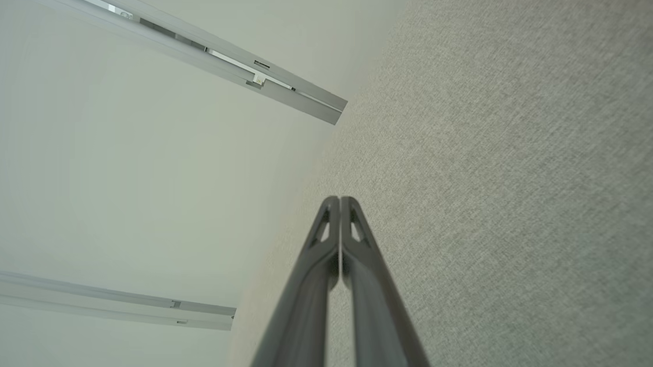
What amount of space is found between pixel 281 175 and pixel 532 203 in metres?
0.75

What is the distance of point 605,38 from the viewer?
0.13m

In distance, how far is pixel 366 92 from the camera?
36.4 centimetres

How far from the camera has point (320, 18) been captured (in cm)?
61.4

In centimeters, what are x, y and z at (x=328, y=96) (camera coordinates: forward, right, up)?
(72.4, 0.5, 21.8)

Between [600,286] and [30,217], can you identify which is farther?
[30,217]

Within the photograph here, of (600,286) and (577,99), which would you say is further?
(577,99)

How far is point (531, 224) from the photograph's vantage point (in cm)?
14.0

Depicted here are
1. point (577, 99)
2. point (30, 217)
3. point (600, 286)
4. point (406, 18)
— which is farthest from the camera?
point (30, 217)

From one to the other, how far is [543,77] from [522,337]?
135 millimetres

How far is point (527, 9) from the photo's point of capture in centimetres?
17.5

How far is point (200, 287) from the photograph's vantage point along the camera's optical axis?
44.64 inches

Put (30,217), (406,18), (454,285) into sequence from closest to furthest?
(454,285)
(406,18)
(30,217)

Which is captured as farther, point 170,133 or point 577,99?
point 170,133

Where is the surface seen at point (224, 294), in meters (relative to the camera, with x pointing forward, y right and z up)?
(1.175, -0.412, -0.450)

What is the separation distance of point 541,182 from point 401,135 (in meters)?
0.13

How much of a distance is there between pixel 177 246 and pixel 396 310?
3.534ft

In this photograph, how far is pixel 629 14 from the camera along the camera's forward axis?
0.406ft

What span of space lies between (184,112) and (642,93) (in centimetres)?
77.8

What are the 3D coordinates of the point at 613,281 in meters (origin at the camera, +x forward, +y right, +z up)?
(0.109, 0.114, -0.039)

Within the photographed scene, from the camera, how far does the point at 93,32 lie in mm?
581

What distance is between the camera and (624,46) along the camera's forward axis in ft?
0.40

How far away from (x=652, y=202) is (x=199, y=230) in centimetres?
101.5
